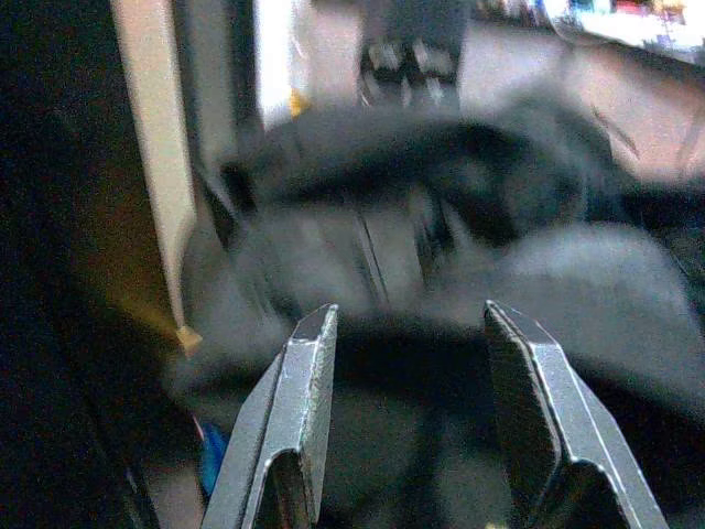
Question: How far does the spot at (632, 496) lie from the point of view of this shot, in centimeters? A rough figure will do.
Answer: The depth is 6cm.

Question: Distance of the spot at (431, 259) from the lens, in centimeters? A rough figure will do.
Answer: Maybe 18cm.

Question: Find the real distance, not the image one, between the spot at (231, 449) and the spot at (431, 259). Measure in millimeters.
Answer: Estimated: 123mm.

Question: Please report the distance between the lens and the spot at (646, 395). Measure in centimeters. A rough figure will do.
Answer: Depth: 10cm.

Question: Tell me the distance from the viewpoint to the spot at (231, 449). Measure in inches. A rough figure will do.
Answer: Looks like 3in.

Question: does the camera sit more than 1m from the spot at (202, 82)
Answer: No

